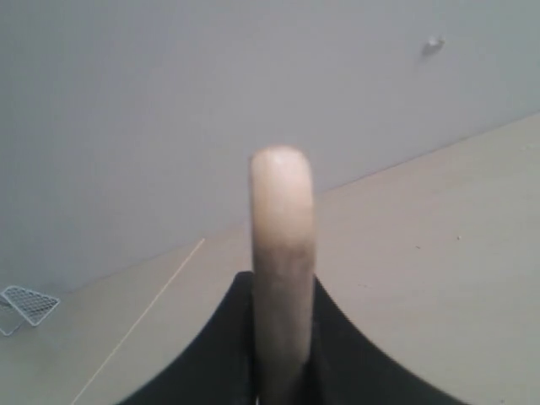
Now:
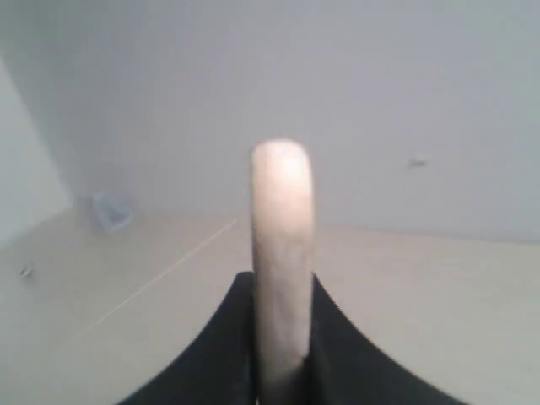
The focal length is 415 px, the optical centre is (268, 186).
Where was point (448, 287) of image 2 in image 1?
[534, 175]
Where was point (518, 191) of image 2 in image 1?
out of view
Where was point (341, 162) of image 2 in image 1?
[314, 109]
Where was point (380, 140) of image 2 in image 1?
[360, 54]
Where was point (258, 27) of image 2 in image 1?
out of view
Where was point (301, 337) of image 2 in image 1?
moved
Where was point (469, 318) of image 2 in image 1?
out of view
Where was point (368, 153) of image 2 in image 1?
[347, 79]
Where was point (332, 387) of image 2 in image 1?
on the gripper
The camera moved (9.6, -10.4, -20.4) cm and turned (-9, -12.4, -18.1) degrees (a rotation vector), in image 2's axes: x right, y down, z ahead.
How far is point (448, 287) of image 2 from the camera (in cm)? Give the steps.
Match in image 1: (534, 175)
Lens distortion: small
Without the rotation = (534, 175) rotated by (9, 12.4, 18.1) degrees = (681, 217)
Parallax in x = 681 - 448 = 233 px
Pixels from centre = 681 - 268 = 413 px
Depth = (focal length * move right - pixels from centre * move ahead) / parallax = (415 * 9.6 - 413 * (-20.4)) / 233 = (3984 - (-8425.2)) / 233 = 12409.2 / 233 = 53.3 cm
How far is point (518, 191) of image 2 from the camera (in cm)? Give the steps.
Match in image 1: out of view, so can't triangulate
Depth by eye ≈ 53.3 cm
